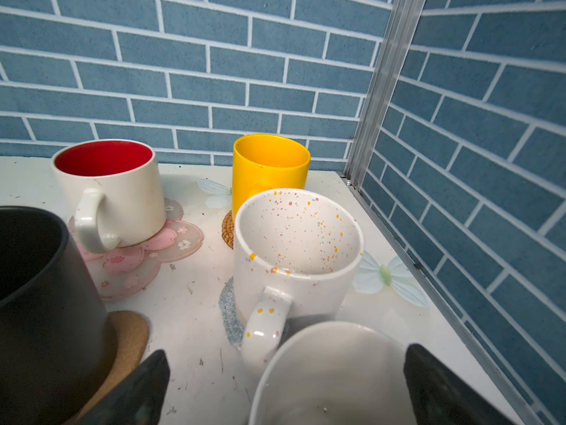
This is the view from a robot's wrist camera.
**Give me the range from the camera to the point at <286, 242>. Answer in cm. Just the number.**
22.8

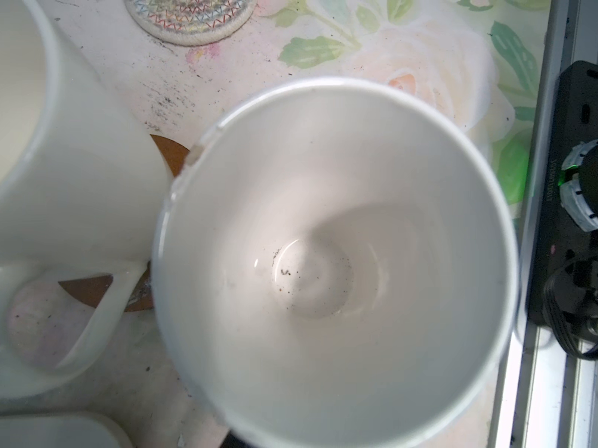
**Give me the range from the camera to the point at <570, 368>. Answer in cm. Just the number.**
15.5

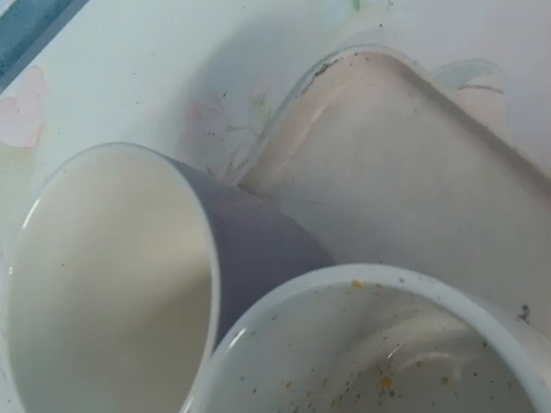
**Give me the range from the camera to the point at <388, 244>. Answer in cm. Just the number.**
20.2

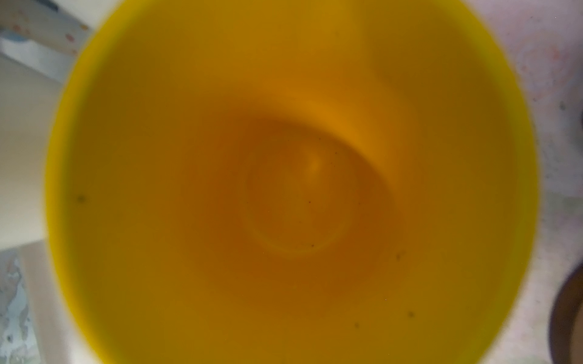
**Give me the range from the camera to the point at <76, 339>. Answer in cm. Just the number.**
15.6

